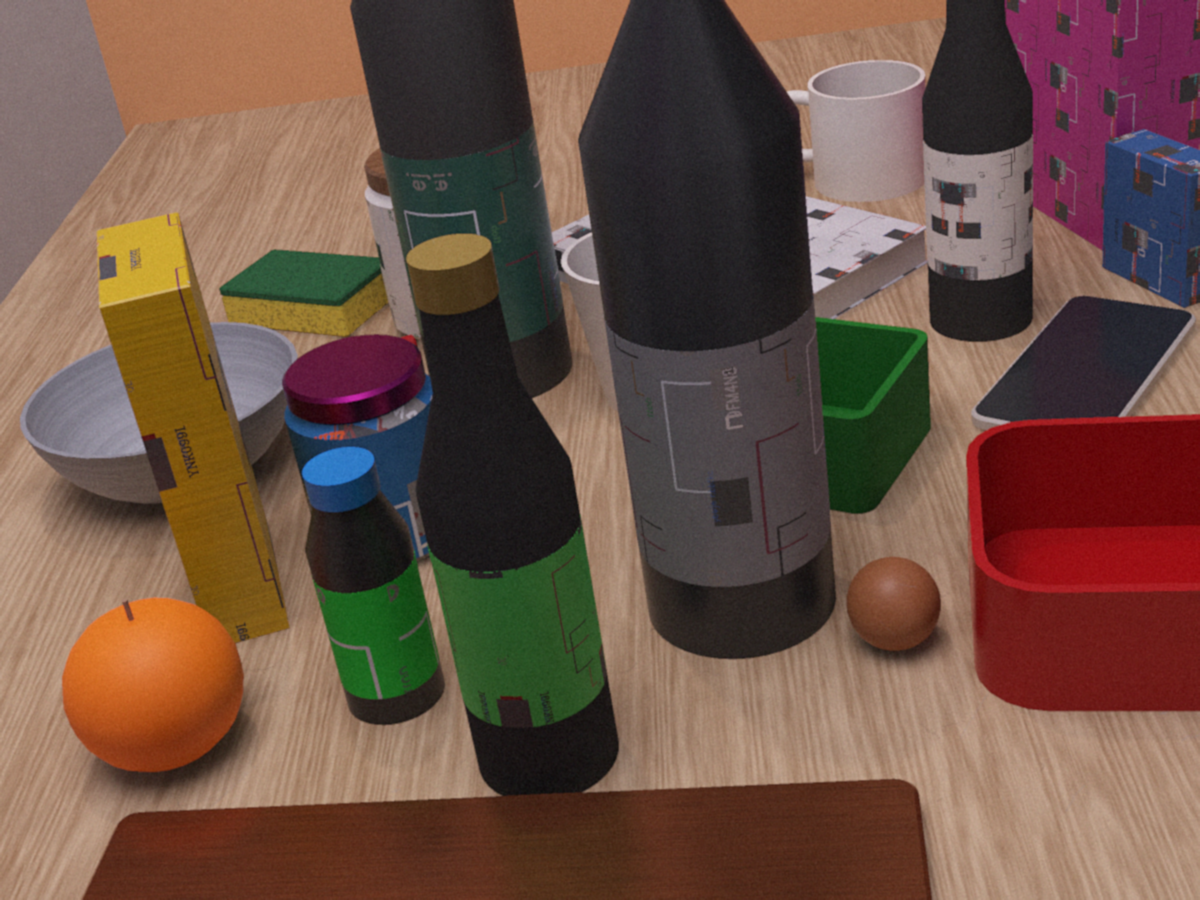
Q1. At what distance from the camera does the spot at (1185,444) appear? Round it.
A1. 73 cm.

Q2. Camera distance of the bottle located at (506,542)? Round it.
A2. 59 cm.

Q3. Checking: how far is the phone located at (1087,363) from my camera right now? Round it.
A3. 88 cm.

